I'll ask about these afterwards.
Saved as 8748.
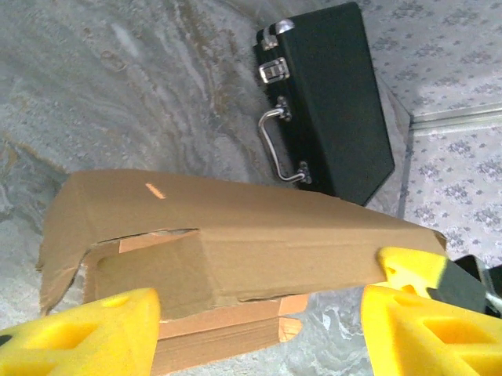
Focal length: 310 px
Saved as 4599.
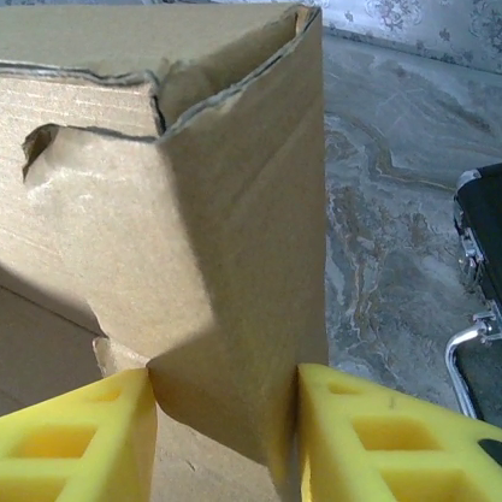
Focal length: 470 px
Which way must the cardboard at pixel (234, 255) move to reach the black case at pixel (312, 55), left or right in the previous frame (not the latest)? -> right
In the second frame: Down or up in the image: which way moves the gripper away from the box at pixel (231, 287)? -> down
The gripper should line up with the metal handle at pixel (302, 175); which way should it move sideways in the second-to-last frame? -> right
